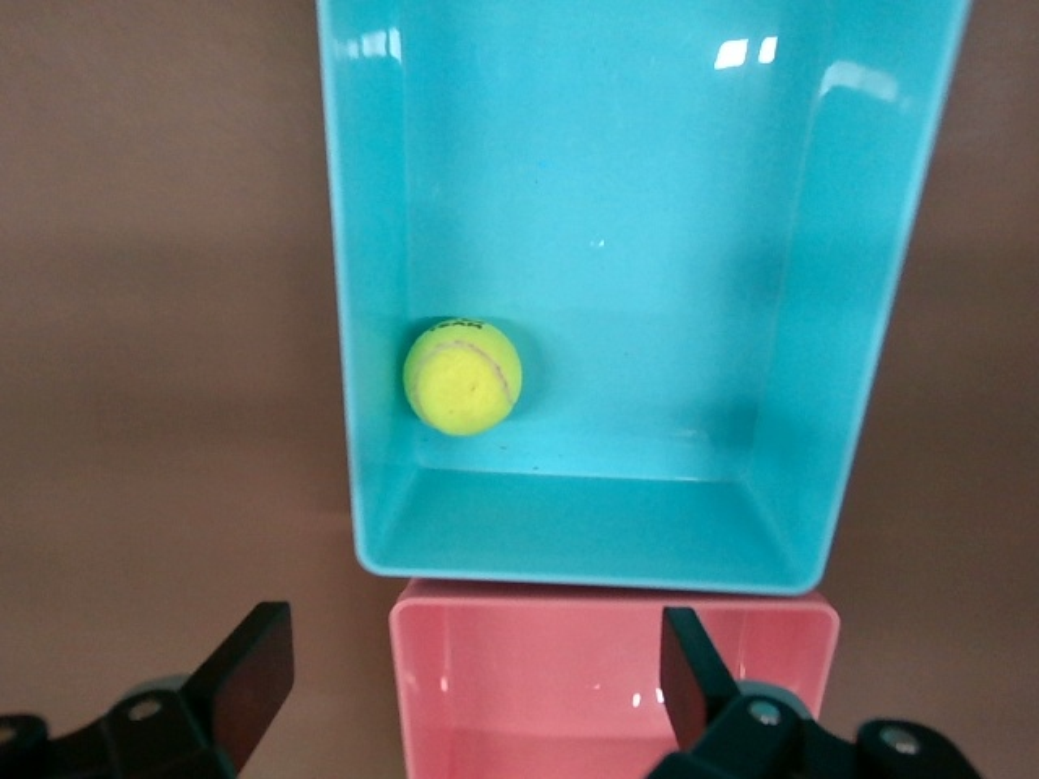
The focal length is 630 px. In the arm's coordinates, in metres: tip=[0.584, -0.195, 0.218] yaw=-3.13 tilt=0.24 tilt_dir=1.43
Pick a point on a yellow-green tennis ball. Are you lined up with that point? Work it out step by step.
Yellow-green tennis ball: at (463, 378)
Where the gripper would land: (512, 386)
Error right in the picture ≈ -0.025 m
Error up in the picture ≈ 0.007 m
Picture right, in the arm's axes = (cos(yaw), sin(yaw)) = (cos(-3.13), sin(-3.13)) = (-1.000, -0.012)
Picture up, in the arm's axes = (-sin(yaw), cos(yaw)) = (0.012, -1.000)
Move = error right * picture right + error up * picture up = -0.025 * (-1.000, -0.012) + 0.007 * (0.012, -1.000) = (0.025, -0.007) m
New position = tip + move = (0.584, -0.195) + (0.025, -0.007) = (0.609, -0.202) m
Distance to move = sqrt(0.025^2 + (-0.007)^2) = 0.026 m
Lined up (within 0.02 m)? 0.026 >= 0.02, so no
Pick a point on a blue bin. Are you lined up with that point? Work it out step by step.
Blue bin: at (861, 325)
Where the gripper would land: (512, 386)
Error right in the picture ≈ 0.158 m
Error up in the picture ≈ 0.043 m
Picture right, in the arm's axes = (cos(yaw), sin(yaw)) = (cos(-3.13), sin(-3.13)) = (-1.000, -0.012)
Picture up, in the arm's axes = (-sin(yaw), cos(yaw)) = (0.012, -1.000)
Move = error right * picture right + error up * picture up = 0.158 * (-1.000, -0.012) + 0.043 * (0.012, -1.000) = (-0.157, -0.045) m
New position = tip + move = (0.584, -0.195) + (-0.157, -0.045) = (0.427, -0.240) m
Distance to move = sqrt((-0.157)^2 + (-0.045)^2) = 0.163 m
Lined up (within 0.02 m)? 0.163 >= 0.02, so no
